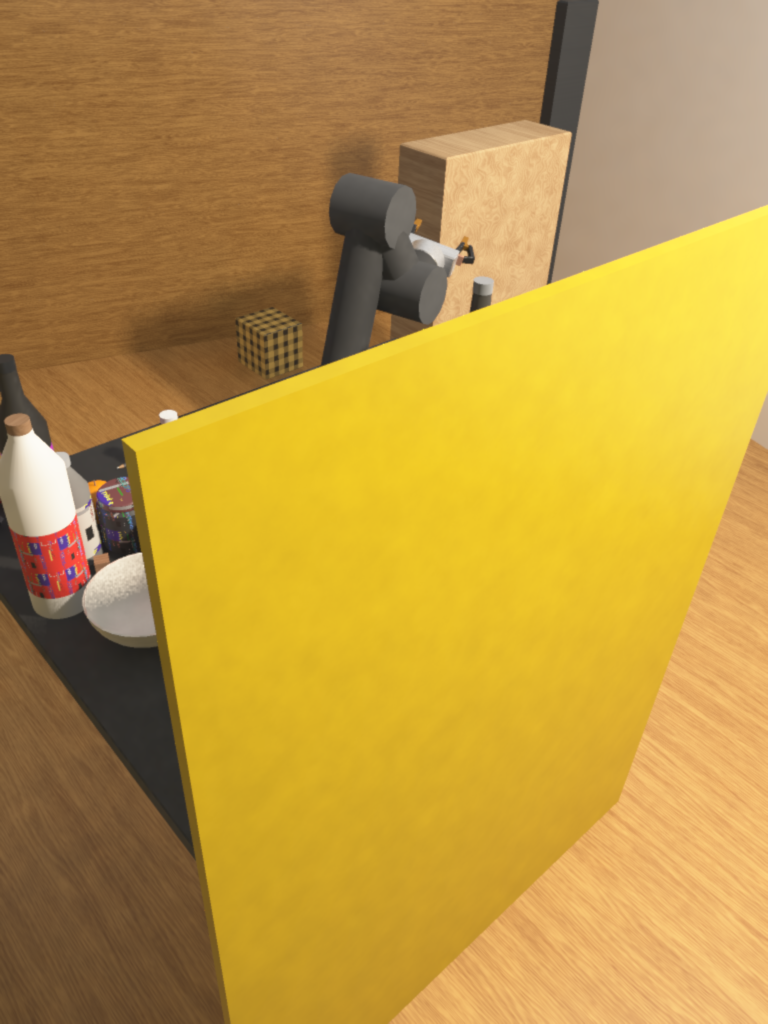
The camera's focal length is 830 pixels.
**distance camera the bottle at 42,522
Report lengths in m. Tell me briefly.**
Depth: 1.11 metres.

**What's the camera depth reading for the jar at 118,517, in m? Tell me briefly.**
Maybe 1.28 metres.

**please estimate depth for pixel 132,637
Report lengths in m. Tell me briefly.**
Close to 1.11 metres.

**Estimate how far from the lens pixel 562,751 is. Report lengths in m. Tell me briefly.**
Maybe 1.55 metres.

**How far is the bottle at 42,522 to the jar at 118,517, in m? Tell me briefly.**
The distance is about 0.18 metres.

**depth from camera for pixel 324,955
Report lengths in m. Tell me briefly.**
Maybe 1.24 metres.

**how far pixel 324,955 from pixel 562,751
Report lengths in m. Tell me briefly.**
It comes to 0.57 metres.

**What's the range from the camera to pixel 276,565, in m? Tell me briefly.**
It's about 0.73 metres away.

